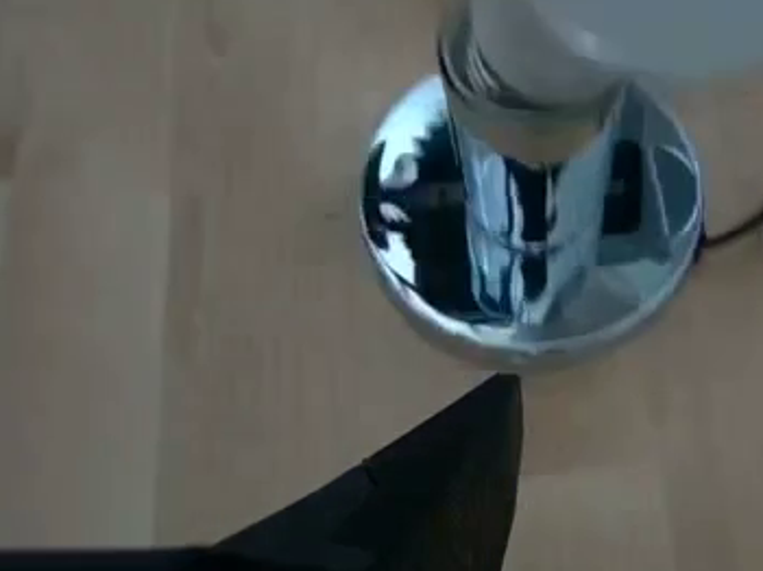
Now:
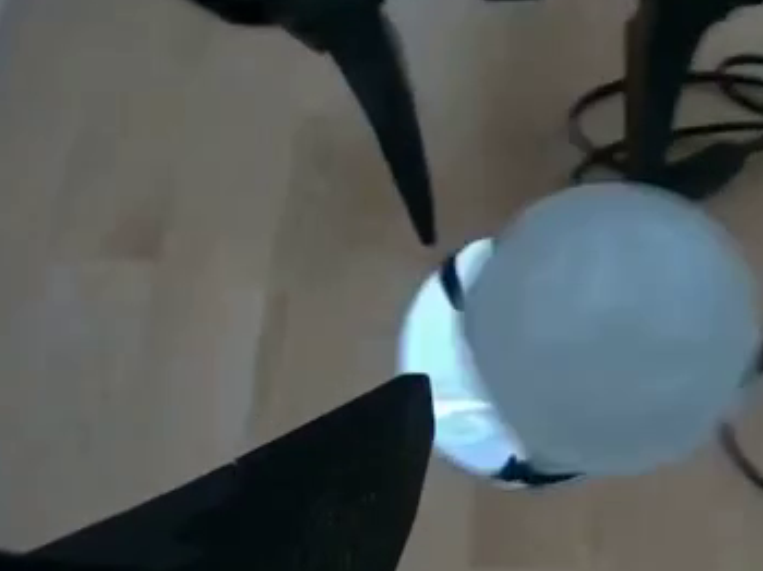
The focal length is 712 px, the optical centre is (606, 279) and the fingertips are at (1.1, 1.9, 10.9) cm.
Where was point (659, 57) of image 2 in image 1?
out of view
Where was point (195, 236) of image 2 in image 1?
[73, 135]
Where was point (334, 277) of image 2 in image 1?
[261, 160]
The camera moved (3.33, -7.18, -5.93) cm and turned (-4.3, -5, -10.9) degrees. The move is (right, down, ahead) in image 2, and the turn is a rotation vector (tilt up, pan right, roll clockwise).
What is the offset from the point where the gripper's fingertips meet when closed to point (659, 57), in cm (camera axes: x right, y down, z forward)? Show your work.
In image 1: out of view, so can't triangulate
Depth by eye ≈ 21.5 cm
Right of the camera = (x − centre x) × depth / focal length = (659 − 606) × 21.5 / 712 = 1.6 cm
Down from the camera = (y − centre y) × depth / focal length = (57 − 279) × 21.5 / 712 = -6.7 cm
From the fingertips = (right, down, depth) − fingertips = (1.6, -6.7, 21.5) − (1.1, 1.9, 10.9) = (0.5, -8.6, 10.6) cm
If I closed now, would that point be between the fingertips? no
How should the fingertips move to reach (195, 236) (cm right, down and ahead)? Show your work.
In image 1: (73, 135)
Lens distortion: small
Corrected for the turn = (73, 135) rotated by (4.3, 5, 10.9) degrees = (193, -1)
Disparity in y = -1 − 236 = -237 px
Pixels from centre = -1 − 279 = -280 px
Depth = (focal length × move down − pixels from centre × move ahead) / disparity = (712 × (-7.18) − (-280) × (-5.93)) / (-237) = (-5112.16 − 1660.4) / (-237) = -6772.56 / (-237) = 28.6 cm
Right of the camera ≈ -16.7 cm
Down from the camera ≈ -1.8 cm
From the fingertips = (right, down, depth) − fingertips = (-16.7, -1.8, 28.6) − (1.1, 1.9, 10.9) = (-17.8, -3.7, 17.7) cm
If I closed now, would that point be between the fingertips? no
